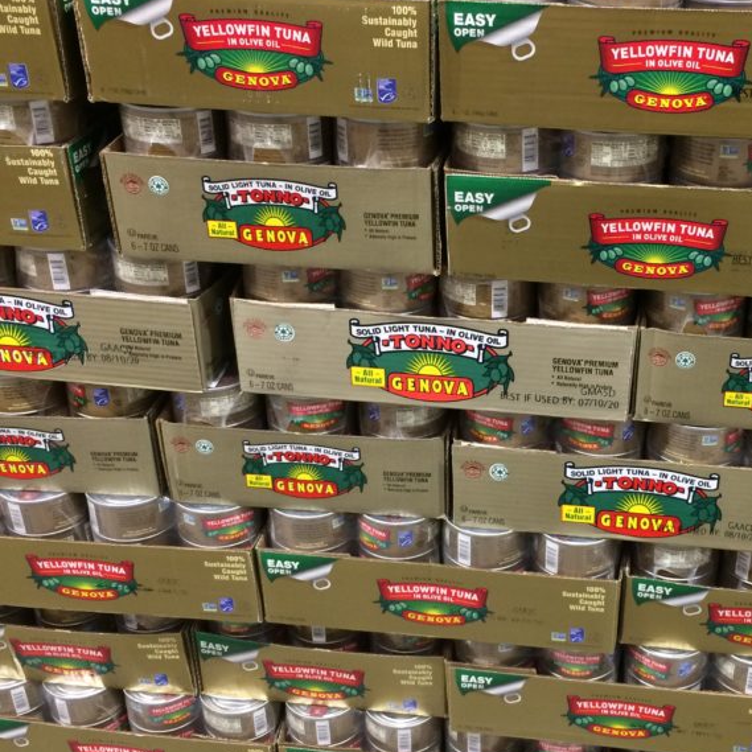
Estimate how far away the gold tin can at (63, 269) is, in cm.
104.5
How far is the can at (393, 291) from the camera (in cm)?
102.0
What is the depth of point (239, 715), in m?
1.263
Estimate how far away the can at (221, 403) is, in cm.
108.8
